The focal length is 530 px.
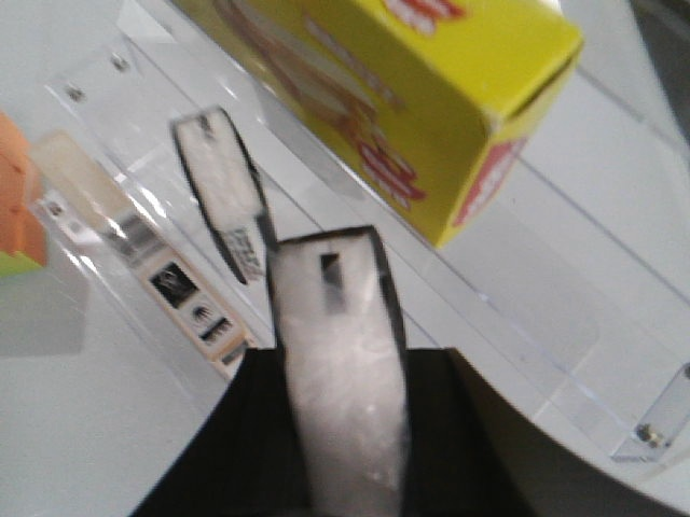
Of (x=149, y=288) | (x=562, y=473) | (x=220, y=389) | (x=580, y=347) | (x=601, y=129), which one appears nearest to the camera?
(x=562, y=473)

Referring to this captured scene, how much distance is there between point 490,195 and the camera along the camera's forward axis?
20.4 centimetres

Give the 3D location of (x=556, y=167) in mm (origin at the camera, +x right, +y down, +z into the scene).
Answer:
(163, -60, 406)

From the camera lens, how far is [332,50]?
0.16 meters

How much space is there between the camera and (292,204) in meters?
0.38

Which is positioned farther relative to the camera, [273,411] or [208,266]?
[208,266]

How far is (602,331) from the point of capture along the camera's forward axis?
0.36 meters

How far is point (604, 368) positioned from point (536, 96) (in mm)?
270

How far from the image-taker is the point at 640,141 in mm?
418

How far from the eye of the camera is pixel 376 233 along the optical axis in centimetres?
10.1

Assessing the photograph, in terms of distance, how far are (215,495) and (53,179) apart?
0.26 meters

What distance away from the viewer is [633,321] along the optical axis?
36.4cm

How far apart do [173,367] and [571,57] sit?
28.5 centimetres

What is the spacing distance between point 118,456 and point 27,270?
0.446 ft

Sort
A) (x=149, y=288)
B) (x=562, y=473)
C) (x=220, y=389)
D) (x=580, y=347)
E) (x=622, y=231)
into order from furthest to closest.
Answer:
(x=622, y=231), (x=580, y=347), (x=220, y=389), (x=149, y=288), (x=562, y=473)

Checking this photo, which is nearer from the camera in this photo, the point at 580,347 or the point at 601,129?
the point at 580,347

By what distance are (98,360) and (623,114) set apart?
426mm

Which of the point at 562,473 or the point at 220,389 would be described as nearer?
the point at 562,473

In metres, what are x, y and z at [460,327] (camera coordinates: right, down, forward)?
(0.080, 0.055, 0.356)

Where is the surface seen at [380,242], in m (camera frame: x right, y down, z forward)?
(0.007, -0.001, 0.101)

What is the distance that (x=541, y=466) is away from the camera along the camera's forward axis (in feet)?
0.25

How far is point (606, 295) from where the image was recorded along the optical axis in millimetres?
370
